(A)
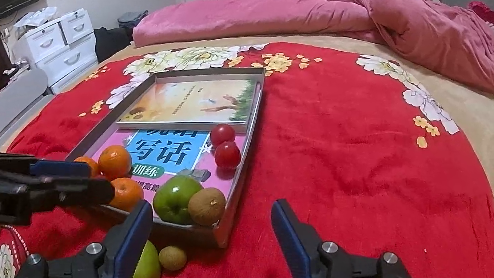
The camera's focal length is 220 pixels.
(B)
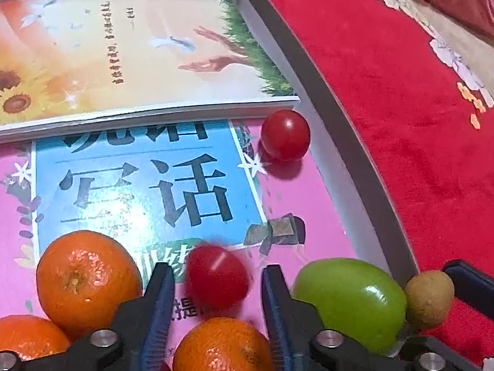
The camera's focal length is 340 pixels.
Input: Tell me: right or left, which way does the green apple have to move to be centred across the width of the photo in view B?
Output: left
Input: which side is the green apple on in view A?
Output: left
